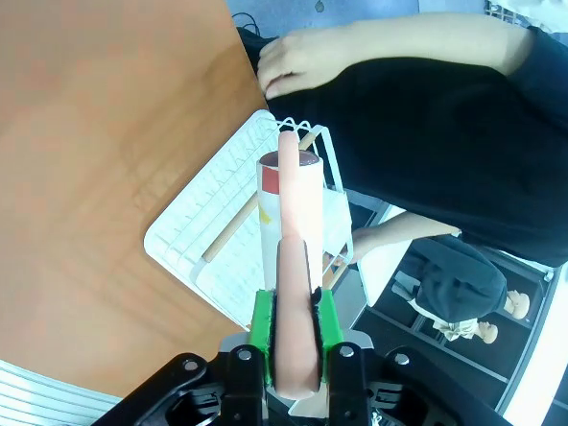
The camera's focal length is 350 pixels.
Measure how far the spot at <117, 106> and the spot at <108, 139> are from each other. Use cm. 4.2
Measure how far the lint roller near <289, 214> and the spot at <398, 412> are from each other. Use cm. 10.8
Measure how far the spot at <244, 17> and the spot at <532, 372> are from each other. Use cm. 480.0
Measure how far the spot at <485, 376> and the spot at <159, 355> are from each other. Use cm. 460.8
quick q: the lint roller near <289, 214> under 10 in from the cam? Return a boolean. true
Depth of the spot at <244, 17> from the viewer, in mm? 1385
